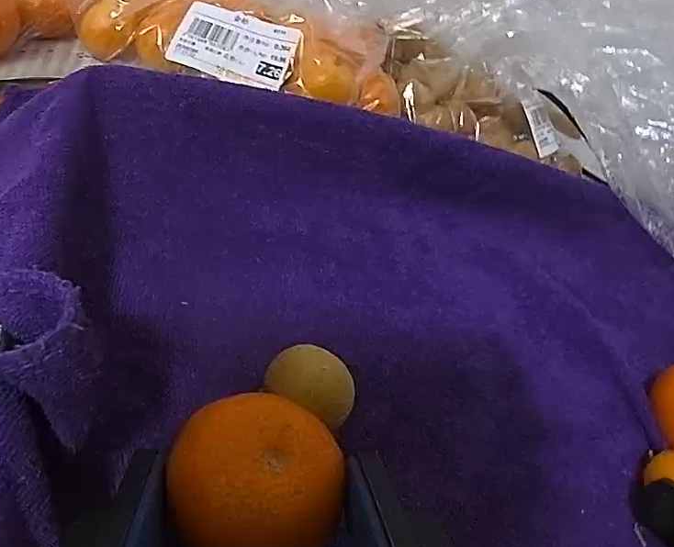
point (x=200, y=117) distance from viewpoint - 19 centimetres.
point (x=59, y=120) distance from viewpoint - 16 centimetres.
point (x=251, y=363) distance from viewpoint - 16 centimetres.
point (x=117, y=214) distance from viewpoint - 17 centimetres.
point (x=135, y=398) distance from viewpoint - 14 centimetres.
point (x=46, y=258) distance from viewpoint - 12 centimetres.
